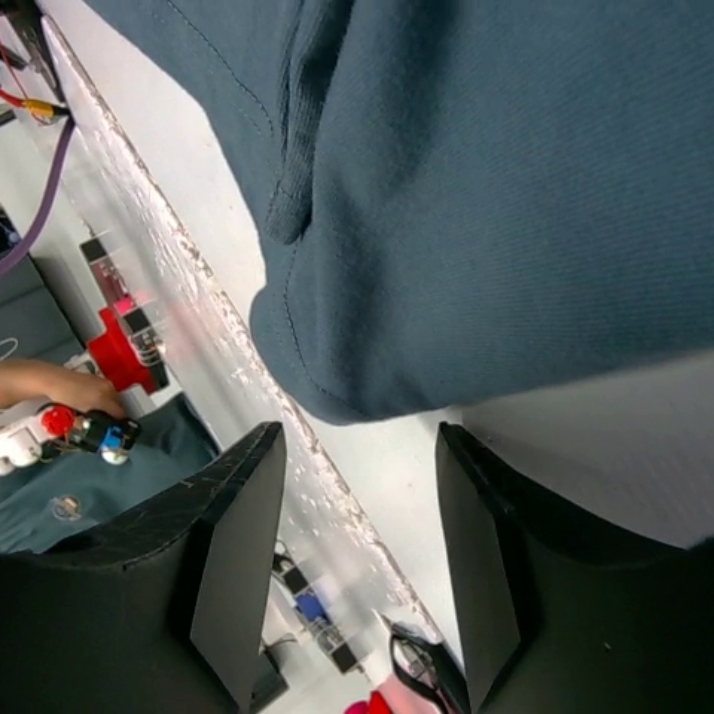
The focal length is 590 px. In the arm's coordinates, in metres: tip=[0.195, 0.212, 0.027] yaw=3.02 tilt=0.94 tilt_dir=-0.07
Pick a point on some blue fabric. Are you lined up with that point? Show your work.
Blue fabric: pixel (509, 197)
Going straight down, the gripper lands at: (364, 432)
Offset right in the image ≈ 0.023 m
Offset up in the image ≈ 0.082 m
Image right, in the arm's axes = (cos(yaw), sin(yaw)) = (cos(3.02), sin(3.02)) = (-0.993, 0.121)
Image up, in the arm's axes = (-sin(yaw), cos(yaw)) = (-0.121, -0.993)
Move = offset right × image right + offset up × image up = 0.023 × (-0.993, 0.121) + 0.082 × (-0.121, -0.993) = (-0.033, -0.079) m
Goal = tip + move = (0.195, 0.212) + (-0.033, -0.079) = (0.162, 0.133) m
Length of the move = √((-0.033)² + (-0.079)²) = 0.086 m
Lined up (within 0.02 m)? 0.086 ≥ 0.02, so no
